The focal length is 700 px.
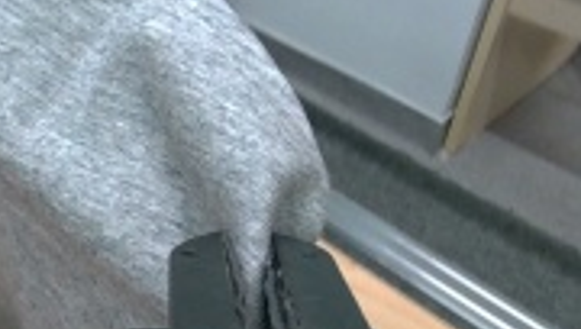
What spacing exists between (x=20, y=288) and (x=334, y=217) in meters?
1.18

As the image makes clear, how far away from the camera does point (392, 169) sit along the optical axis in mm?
1454

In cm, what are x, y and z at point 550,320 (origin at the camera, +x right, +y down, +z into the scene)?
(41.9, 25.9, 119.3)

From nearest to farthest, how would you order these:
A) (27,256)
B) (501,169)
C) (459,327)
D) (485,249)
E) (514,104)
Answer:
(27,256) → (459,327) → (485,249) → (501,169) → (514,104)

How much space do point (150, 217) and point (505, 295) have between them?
1.18 metres

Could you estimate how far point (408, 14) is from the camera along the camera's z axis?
4.700 feet

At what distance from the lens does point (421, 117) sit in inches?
59.54

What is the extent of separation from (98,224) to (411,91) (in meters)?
1.42

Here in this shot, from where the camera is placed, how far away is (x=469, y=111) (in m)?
1.47

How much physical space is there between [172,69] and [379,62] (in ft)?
4.67

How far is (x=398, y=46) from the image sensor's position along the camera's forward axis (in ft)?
4.85

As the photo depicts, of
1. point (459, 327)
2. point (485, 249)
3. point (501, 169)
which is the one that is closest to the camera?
point (459, 327)

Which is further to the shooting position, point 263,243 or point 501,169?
point 501,169

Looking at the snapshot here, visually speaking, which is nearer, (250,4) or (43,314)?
(43,314)

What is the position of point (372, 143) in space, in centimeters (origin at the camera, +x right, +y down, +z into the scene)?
(16.4, -4.0, 151.6)

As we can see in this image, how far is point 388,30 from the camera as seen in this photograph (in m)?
1.48

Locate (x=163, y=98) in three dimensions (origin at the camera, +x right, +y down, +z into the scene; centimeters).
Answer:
(-2.4, -1.2, 12.9)

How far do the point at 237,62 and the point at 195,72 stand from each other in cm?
1.1

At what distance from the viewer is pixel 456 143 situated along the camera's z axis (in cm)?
151.7

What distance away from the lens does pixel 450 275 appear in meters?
1.24

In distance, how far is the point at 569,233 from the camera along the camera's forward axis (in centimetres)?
136.2

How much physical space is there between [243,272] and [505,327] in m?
1.14

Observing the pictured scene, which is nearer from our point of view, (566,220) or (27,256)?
(27,256)
